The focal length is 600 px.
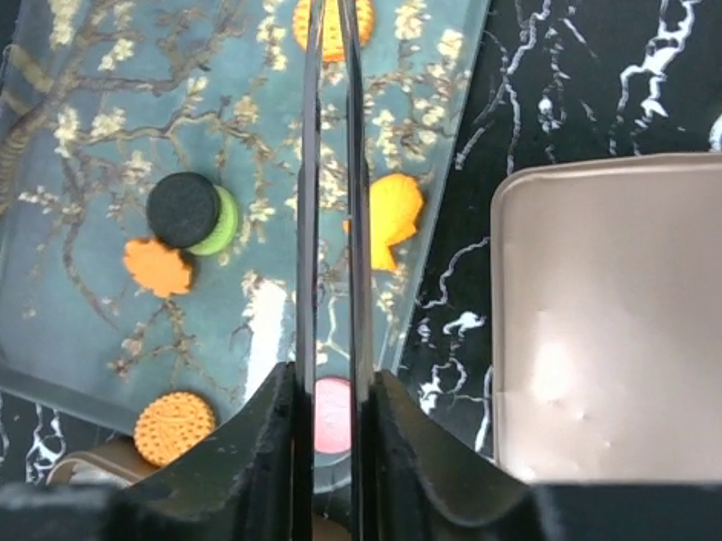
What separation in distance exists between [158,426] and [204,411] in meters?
0.03

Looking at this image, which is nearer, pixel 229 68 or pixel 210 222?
pixel 210 222

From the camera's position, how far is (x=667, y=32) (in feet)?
1.11

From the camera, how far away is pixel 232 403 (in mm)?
374

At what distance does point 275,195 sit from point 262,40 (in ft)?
0.32

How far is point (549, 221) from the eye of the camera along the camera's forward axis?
34.5 centimetres

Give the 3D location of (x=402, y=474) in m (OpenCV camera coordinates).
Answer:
(0.006, 0.029, 0.084)

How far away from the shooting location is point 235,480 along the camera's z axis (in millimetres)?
77

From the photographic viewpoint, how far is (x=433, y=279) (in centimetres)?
35.7

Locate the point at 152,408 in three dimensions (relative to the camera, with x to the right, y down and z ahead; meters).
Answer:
(-0.130, 0.086, 0.365)

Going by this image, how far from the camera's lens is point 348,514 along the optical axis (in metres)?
0.36

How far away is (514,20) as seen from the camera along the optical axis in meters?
0.36

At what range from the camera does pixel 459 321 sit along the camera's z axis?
0.35m

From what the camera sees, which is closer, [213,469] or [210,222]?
[213,469]

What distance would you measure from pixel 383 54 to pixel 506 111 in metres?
0.08

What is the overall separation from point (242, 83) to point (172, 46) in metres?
0.06

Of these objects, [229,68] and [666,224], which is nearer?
[666,224]

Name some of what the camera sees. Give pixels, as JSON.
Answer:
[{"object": "thin clear sheet", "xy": [333, 111]}]
